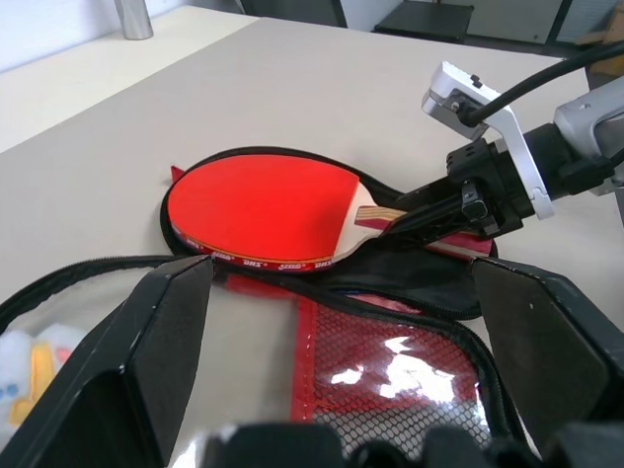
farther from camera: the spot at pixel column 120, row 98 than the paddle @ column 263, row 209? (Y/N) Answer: Y.
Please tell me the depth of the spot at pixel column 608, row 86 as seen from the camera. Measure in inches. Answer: Roughly 8.7 inches.
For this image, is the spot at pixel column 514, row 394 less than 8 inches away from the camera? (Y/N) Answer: Y.
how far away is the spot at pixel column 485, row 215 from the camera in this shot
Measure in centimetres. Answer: Roughly 23.4 centimetres.
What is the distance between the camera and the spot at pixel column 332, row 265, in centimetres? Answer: Roughly 26.6 centimetres.
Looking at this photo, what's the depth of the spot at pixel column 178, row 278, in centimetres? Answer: Roughly 7.7 centimetres.
